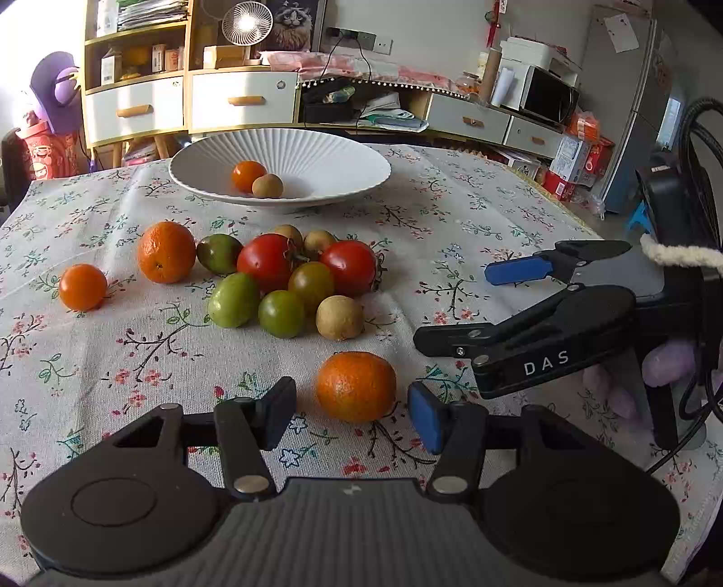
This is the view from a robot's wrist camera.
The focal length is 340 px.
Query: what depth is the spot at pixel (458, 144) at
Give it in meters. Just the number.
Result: 1.375
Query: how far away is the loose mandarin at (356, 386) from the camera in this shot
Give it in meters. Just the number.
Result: 0.138
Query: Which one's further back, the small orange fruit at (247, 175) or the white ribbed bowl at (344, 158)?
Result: white ribbed bowl
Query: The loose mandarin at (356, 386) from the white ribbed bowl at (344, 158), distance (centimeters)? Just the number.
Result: 27.8
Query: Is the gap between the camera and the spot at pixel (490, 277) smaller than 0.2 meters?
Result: No
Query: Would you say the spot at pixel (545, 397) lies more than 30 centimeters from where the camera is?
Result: No
